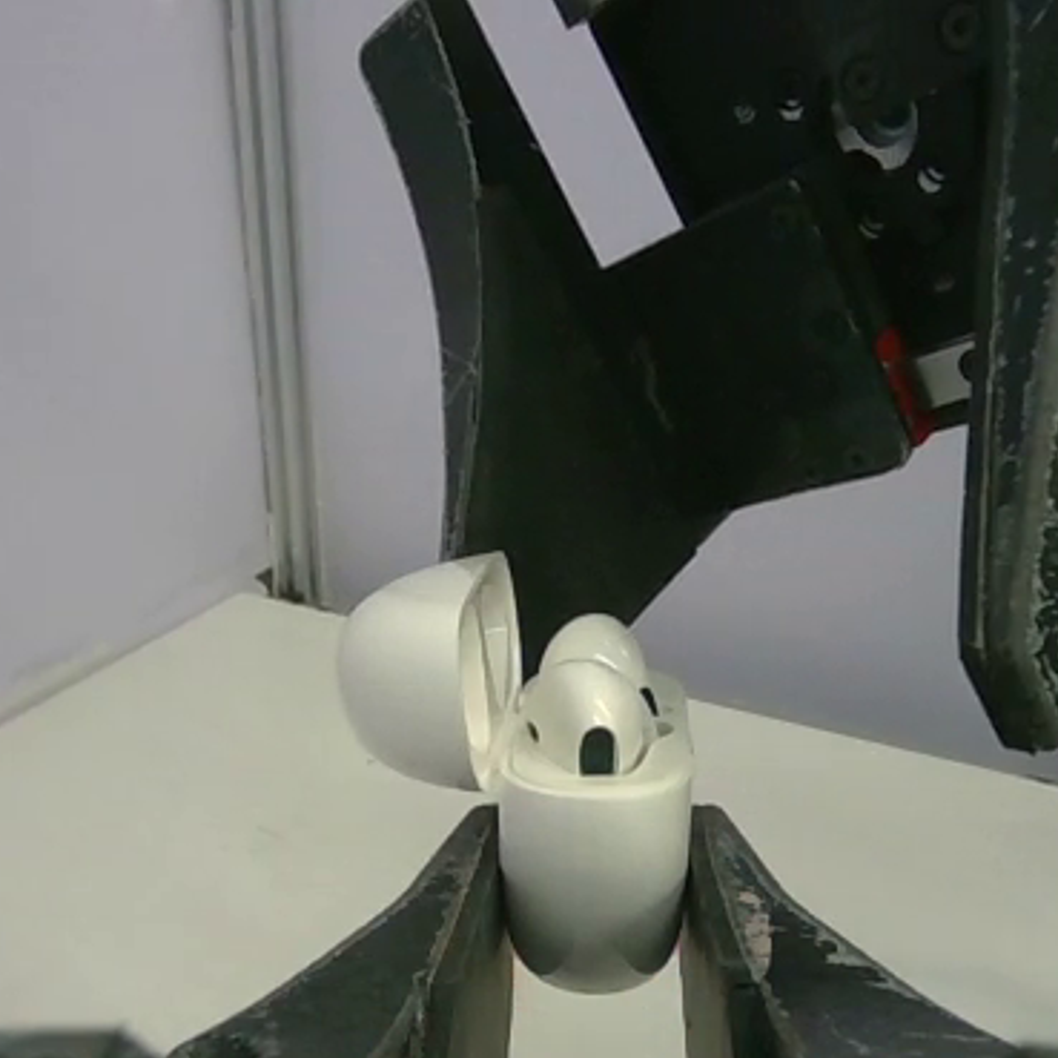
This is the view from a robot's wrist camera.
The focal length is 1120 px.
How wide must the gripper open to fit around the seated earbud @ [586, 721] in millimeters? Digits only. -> 14
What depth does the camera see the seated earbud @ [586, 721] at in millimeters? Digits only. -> 113
